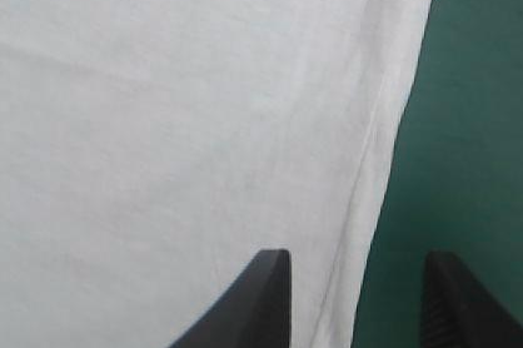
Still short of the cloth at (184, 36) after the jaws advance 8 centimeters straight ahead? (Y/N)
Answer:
Y
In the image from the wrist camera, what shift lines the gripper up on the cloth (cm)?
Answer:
Left: 6.8 centimeters, then up: 2.1 centimeters
